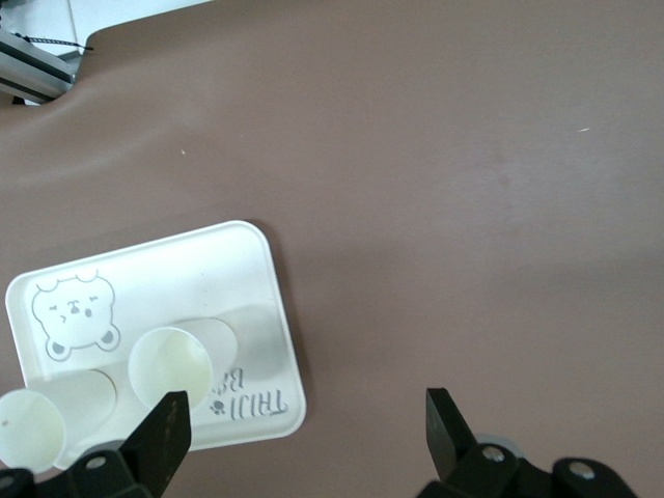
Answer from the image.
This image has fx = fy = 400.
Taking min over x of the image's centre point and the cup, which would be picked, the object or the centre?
The object.
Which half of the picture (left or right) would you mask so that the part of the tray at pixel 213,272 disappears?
Left.
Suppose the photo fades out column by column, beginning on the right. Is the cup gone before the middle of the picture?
No.
